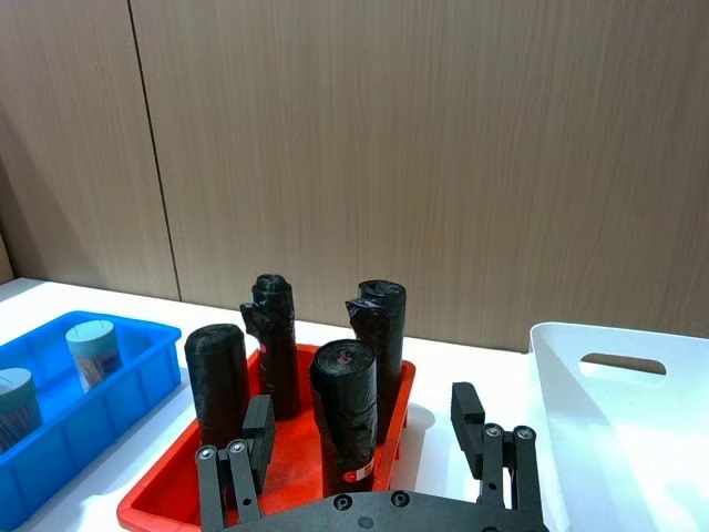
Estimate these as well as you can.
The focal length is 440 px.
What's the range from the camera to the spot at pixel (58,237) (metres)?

0.794 metres.

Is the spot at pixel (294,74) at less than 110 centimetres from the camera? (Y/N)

Y.

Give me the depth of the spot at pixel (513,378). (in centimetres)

55.1 centimetres.

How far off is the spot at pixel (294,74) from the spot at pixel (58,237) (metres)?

0.553 metres.

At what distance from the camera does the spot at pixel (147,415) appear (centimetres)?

48.8 centimetres.

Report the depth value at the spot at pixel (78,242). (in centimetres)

78.2 centimetres.

